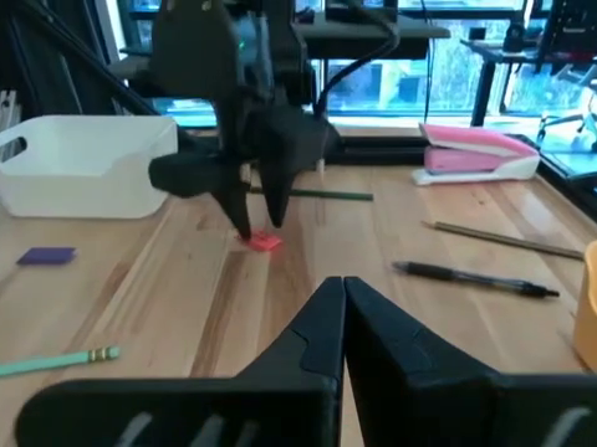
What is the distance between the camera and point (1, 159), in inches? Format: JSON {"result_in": 19.1}
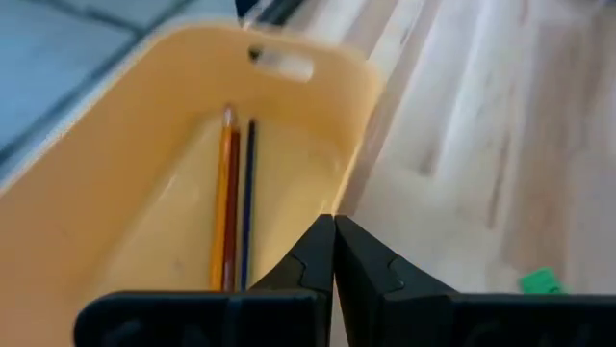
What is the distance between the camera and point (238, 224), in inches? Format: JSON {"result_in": 8.2}
